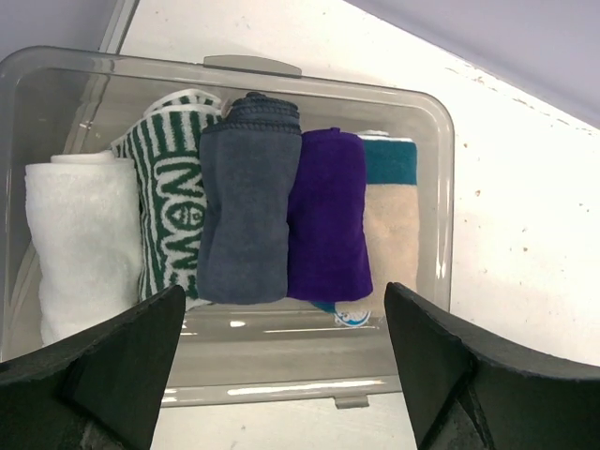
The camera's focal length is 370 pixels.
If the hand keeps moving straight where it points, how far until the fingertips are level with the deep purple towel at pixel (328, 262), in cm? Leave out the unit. 11.1
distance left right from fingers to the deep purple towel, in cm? 2.9 to the right
